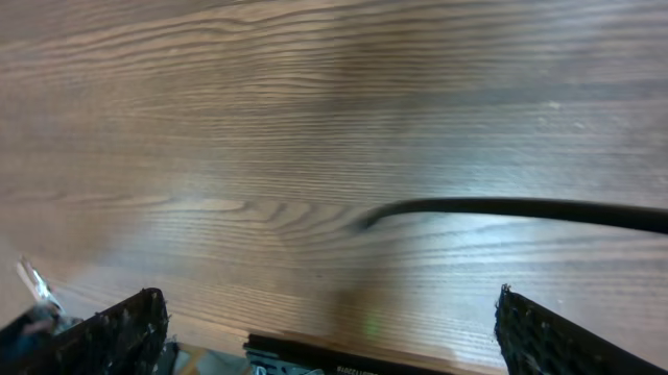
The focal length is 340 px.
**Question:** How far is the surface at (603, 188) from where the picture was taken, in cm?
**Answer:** 21.6 cm.

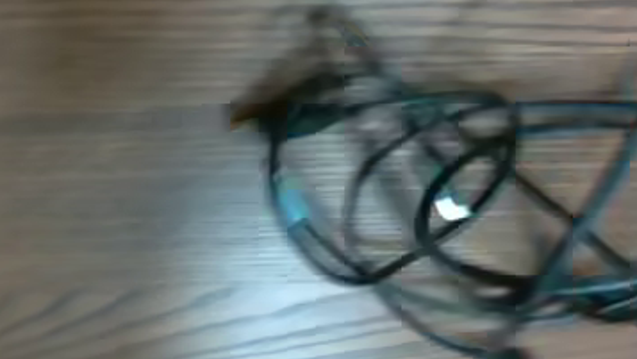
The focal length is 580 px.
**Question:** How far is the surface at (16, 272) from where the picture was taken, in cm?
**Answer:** 25.9 cm.

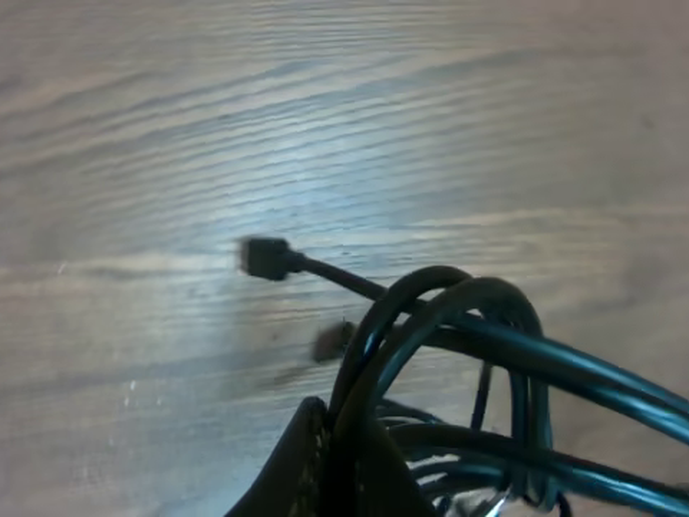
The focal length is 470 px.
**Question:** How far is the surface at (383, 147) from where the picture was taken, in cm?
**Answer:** 32.9 cm.

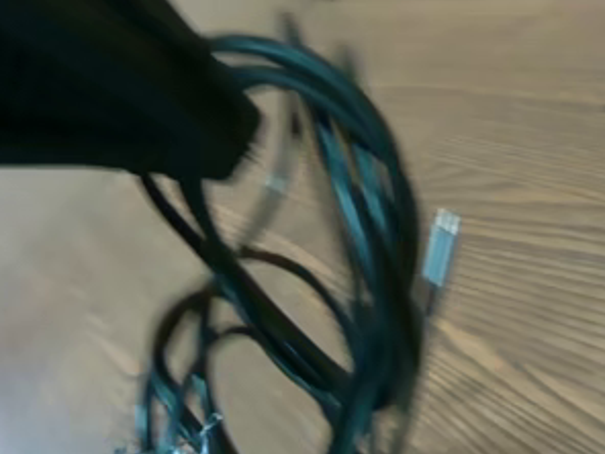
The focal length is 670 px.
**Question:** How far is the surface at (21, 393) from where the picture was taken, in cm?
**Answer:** 68.0 cm.

